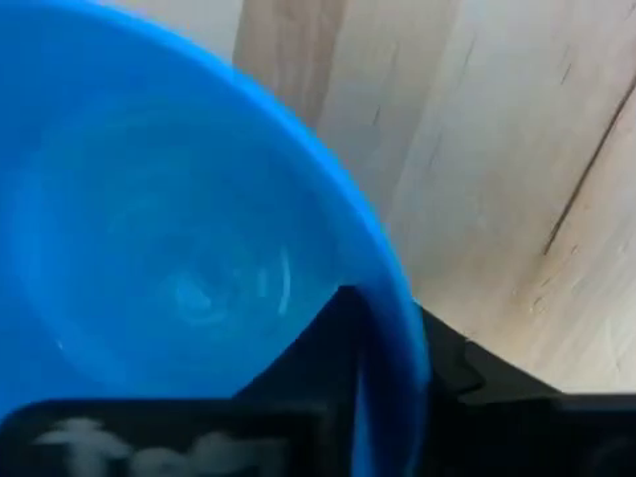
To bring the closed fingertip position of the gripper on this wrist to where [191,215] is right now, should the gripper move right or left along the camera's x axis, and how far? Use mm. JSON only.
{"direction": "left", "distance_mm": 48}

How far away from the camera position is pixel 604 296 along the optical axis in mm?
99

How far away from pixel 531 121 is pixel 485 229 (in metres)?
0.03

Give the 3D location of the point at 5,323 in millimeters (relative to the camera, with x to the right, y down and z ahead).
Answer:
(-90, 25, 127)

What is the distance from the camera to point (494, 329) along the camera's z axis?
107mm

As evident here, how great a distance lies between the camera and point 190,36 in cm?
9.7

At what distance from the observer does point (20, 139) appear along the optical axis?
111mm

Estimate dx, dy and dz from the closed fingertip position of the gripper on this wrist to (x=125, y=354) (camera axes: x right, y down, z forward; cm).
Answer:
(-7.3, 1.7, 2.3)

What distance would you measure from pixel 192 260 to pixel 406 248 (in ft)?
0.19

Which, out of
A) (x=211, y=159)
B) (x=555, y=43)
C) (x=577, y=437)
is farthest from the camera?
(x=211, y=159)

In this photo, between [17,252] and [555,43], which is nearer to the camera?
[555,43]

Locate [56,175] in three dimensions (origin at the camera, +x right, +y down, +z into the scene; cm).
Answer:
(-6.9, -1.7, 11.7)

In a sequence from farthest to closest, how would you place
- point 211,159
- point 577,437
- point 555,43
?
point 211,159 → point 555,43 → point 577,437

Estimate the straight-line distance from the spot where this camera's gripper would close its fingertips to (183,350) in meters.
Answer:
0.06

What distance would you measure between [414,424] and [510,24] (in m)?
0.08

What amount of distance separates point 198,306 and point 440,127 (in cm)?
8.0

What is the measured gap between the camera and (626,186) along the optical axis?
90 millimetres

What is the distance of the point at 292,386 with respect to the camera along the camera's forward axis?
0.06m

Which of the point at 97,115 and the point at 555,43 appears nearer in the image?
the point at 555,43

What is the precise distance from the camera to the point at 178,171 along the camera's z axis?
4.32 inches

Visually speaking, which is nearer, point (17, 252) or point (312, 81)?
point (312, 81)

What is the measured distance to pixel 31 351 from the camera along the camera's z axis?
130 millimetres

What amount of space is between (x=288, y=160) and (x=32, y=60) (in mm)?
59

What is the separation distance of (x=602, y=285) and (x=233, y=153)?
0.303 feet

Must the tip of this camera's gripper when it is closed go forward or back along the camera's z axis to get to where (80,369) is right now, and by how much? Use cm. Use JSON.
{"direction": "forward", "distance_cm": 2.5}

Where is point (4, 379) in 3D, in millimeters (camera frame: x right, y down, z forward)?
(-89, 40, 126)

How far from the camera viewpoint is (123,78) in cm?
9.8
